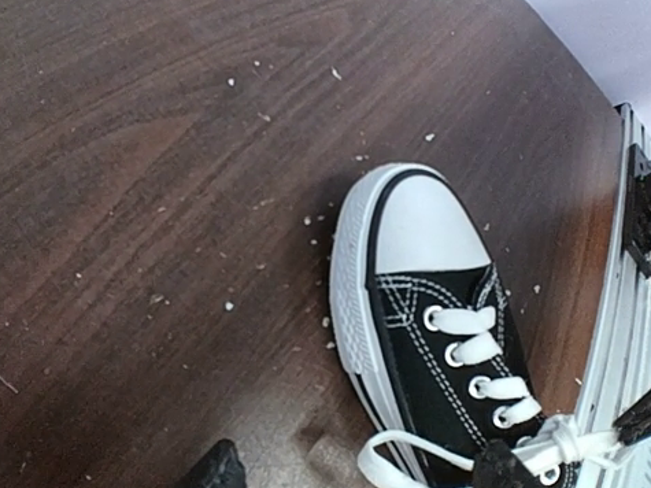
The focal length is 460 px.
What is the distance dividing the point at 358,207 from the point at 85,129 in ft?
0.38

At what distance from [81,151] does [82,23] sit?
0.235ft

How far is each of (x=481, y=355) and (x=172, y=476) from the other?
0.12m

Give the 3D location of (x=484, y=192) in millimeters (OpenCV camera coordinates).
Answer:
(100, -32, 277)

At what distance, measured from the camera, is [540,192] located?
1.031ft

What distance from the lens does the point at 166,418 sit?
0.15m

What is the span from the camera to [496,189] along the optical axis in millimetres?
285

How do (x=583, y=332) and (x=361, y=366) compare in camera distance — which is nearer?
(x=361, y=366)

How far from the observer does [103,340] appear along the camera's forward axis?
14.5 cm

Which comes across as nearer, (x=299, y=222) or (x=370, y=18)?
(x=299, y=222)

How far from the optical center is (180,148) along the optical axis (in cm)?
18.6

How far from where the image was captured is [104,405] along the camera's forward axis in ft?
0.45

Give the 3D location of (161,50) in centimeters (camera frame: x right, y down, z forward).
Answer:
(-8.0, -9.1, 19.8)

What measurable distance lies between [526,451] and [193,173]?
0.565ft

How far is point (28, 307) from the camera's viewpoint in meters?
0.14

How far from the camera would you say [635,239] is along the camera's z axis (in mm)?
357

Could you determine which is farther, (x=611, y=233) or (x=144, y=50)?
(x=611, y=233)

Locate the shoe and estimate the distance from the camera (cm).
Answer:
(441, 321), 16.7 cm
